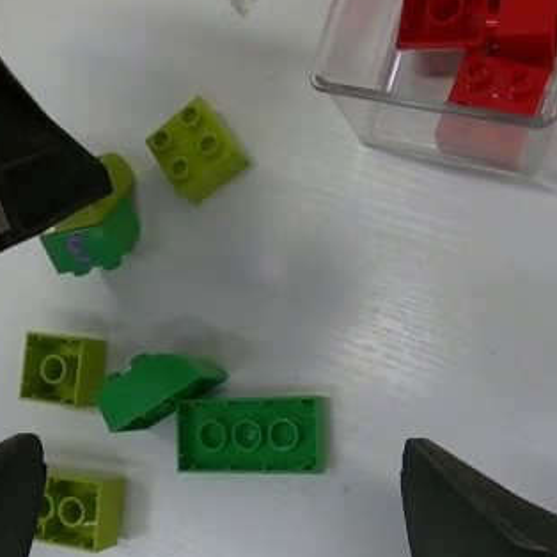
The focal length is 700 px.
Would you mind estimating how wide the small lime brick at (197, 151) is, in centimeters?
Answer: 3.1 cm
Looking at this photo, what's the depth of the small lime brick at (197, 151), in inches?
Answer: 11.7 in
